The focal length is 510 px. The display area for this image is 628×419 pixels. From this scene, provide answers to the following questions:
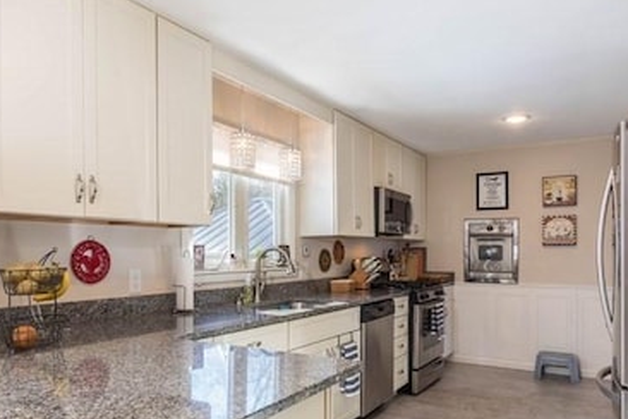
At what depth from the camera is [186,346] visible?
5.50ft

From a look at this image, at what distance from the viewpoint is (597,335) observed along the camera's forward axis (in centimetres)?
487

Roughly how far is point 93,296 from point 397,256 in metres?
3.56

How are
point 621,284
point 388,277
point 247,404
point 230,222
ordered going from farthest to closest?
point 388,277
point 230,222
point 621,284
point 247,404

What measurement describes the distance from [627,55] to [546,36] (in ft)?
1.99

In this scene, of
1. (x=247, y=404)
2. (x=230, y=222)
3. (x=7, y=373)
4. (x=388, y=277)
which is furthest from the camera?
(x=388, y=277)

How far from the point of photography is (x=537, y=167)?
210 inches

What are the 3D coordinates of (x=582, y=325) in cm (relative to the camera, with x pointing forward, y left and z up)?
(496, -262, -114)

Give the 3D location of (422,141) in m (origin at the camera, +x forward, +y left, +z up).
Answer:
(5.17, -1.09, 0.66)

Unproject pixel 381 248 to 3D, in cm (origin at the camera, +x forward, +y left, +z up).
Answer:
(526, -70, -41)

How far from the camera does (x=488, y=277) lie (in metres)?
5.47

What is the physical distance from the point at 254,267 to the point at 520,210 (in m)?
3.19

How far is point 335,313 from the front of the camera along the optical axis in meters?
3.20

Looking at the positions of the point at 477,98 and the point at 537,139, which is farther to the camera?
the point at 537,139

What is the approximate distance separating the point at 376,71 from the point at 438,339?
272 cm

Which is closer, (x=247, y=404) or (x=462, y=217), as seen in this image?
(x=247, y=404)

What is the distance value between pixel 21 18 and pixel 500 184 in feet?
15.6

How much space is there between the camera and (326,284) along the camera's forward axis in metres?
4.22

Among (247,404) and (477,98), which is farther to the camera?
(477,98)

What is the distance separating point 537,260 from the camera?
525cm

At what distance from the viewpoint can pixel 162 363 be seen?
1.40 meters

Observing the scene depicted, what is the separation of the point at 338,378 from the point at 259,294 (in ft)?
7.17

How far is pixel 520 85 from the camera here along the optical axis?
342cm
